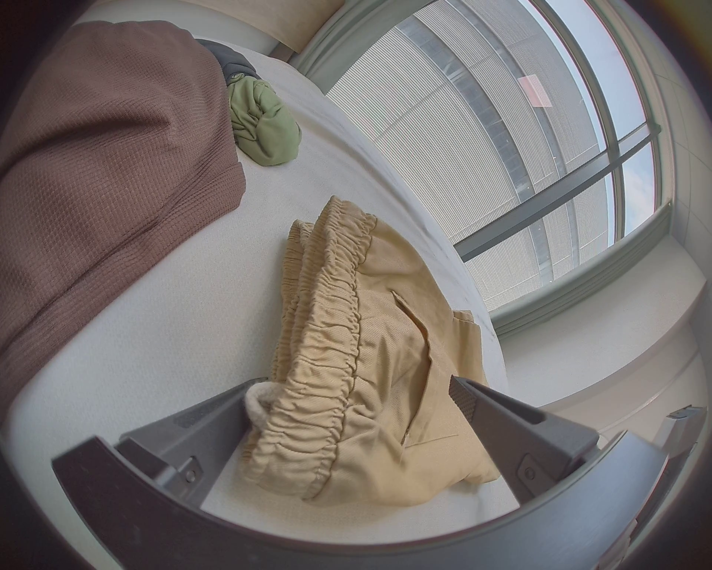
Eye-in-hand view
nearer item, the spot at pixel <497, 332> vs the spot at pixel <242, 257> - The spot at pixel <242, 257>
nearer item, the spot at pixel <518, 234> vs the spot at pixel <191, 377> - The spot at pixel <191, 377>
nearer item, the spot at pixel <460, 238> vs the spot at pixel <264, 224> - The spot at pixel <264, 224>
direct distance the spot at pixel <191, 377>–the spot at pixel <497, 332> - 83 in
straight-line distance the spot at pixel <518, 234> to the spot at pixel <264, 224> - 63 in
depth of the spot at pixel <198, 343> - 3 in
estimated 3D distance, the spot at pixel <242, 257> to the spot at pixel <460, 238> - 60 in
